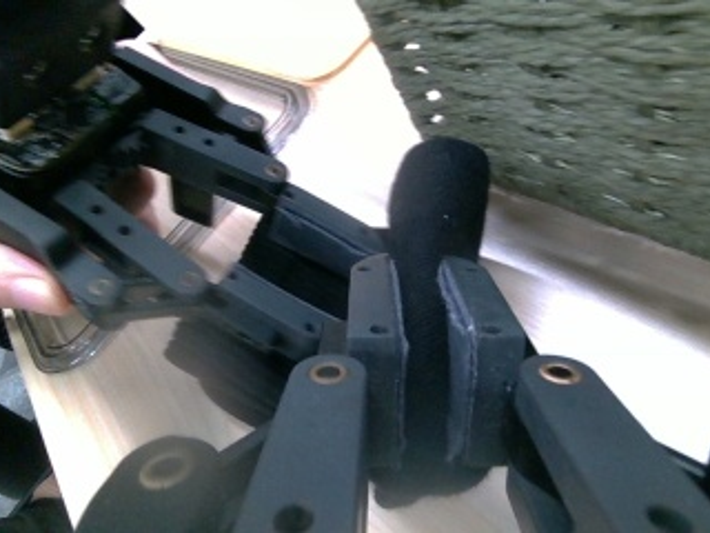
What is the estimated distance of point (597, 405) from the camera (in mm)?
61

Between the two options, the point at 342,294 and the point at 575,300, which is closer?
the point at 575,300

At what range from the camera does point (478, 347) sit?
2.86 inches

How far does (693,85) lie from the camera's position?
95 mm

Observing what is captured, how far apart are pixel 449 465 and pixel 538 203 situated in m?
0.11

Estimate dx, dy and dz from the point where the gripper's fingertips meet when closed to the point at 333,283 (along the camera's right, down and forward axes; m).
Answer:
(-0.020, -0.002, 0.057)

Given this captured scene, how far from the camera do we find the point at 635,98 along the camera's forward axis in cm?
10.7

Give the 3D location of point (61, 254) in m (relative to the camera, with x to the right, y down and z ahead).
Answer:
(-0.078, -0.003, 0.130)

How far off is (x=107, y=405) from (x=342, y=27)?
23.7cm

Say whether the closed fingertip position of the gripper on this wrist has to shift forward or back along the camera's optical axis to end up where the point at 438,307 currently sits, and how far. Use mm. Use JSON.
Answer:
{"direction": "back", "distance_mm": 21}

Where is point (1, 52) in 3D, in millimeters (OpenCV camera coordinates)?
(-87, -53, 121)

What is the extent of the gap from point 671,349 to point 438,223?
0.255 ft

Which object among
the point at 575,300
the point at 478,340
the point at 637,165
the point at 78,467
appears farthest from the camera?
the point at 78,467

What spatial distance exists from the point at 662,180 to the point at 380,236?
84 millimetres

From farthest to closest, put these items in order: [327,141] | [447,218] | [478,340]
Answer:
[327,141] → [447,218] → [478,340]

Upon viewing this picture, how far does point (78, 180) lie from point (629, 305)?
0.17m

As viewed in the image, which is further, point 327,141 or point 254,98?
point 254,98

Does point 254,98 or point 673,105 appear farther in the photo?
point 254,98

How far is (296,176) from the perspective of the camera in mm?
240

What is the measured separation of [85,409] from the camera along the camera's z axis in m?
0.22

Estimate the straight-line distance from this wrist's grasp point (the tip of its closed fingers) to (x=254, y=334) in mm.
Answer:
53

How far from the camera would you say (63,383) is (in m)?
0.24

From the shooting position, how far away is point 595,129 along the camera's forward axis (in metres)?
0.12

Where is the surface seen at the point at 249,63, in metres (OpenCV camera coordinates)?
(-0.068, -0.133, 0.316)

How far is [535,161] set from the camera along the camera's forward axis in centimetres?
15.0

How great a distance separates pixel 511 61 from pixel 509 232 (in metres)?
0.06

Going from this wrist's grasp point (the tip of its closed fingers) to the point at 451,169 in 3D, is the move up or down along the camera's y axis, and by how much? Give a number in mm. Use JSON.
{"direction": "up", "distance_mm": 29}
